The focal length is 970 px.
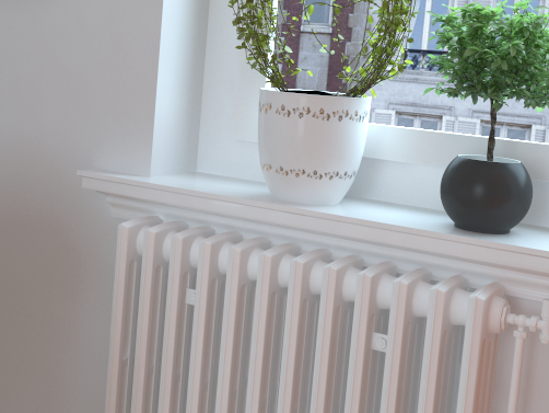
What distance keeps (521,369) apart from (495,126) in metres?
0.47

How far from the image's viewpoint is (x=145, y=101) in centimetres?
201

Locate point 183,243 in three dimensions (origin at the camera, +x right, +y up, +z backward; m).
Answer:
(-0.17, -0.07, -1.85)

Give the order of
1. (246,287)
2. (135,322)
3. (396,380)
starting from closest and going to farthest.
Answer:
(396,380) < (246,287) < (135,322)

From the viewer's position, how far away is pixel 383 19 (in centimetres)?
193

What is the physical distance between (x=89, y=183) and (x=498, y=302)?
87 cm

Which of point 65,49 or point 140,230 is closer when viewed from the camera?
point 140,230

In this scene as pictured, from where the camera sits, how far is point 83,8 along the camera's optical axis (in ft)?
6.76

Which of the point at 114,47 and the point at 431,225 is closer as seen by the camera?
the point at 431,225

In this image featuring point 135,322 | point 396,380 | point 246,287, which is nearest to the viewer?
point 396,380

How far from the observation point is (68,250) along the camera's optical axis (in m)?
2.14

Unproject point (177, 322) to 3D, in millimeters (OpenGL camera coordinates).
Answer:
(-187, -222, -1874)

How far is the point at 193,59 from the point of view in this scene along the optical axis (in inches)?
82.7

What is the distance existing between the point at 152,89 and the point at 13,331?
2.25 ft

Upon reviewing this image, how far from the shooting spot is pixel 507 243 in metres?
1.63

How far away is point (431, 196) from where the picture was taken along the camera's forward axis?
6.36 feet

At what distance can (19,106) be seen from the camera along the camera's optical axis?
7.13 feet

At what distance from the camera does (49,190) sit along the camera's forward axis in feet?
7.07

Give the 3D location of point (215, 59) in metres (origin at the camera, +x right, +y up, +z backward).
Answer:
(-0.13, 0.32, -2.13)

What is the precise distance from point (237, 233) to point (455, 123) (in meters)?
0.47

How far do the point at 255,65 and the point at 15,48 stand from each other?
61cm

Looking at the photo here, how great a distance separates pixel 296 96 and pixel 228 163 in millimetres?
404

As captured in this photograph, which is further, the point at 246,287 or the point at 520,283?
the point at 246,287
